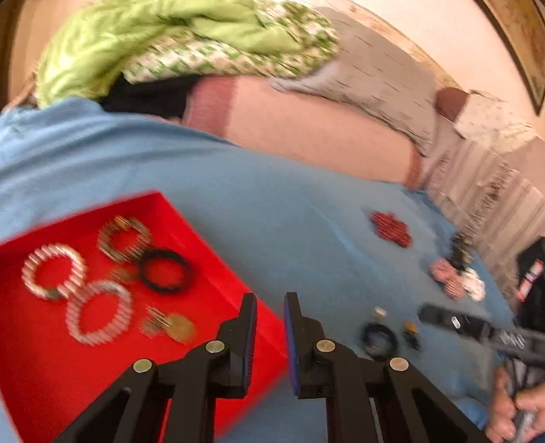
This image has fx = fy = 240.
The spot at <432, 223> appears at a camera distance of 616 millimetres.
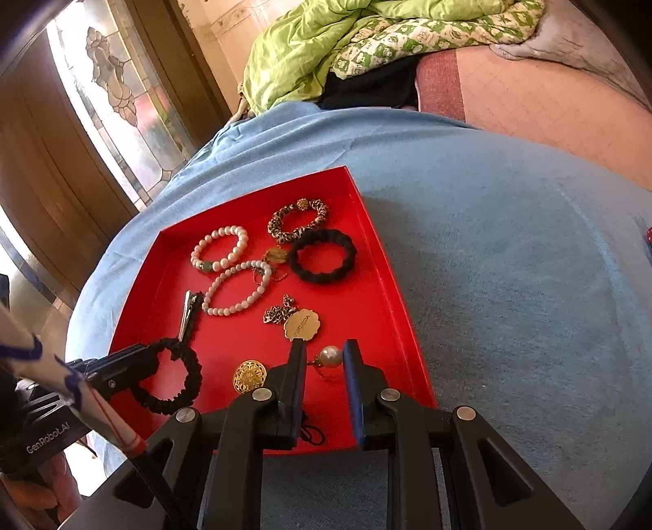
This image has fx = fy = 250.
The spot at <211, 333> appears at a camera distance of 181 millimetres.
